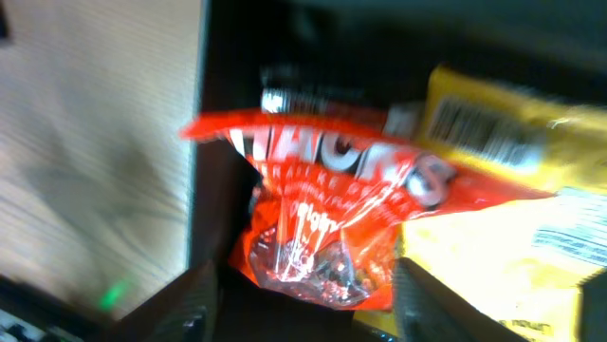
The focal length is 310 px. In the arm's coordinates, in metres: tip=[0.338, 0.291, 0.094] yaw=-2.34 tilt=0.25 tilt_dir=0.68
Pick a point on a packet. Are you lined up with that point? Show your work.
Packet: pixel (353, 181)
Spot straight below the gripper: (328, 205)
Gap right in the image ≈ 0.010 m
Gap up in the image ≈ 0.013 m
Image right, in the arm's axes = (cos(yaw), sin(yaw)) = (cos(-2.34), sin(-2.34)) = (-0.696, -0.718)
Image up, in the arm's axes = (-sin(yaw), cos(yaw)) = (0.718, -0.696)
Move = gap right · image right + gap up · image up = 0.010 · (-0.696, -0.718) + 0.013 · (0.718, -0.696) = (0.002, -0.016) m
New position = tip + move = (0.338, 0.291) + (0.002, -0.016) = (0.340, 0.275) m
Distance to move = √(0.002² + (-0.016)²) = 0.016 m
Lined up (within 0.02 m)? 0.016 < 0.02, so yes
